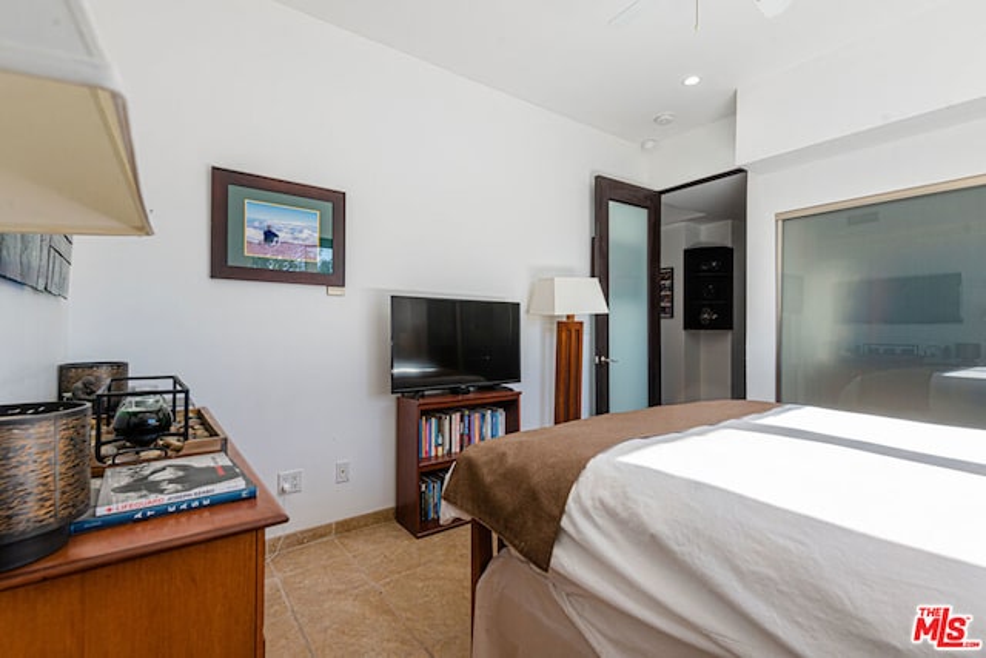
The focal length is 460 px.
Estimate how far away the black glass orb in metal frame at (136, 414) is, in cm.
114.5
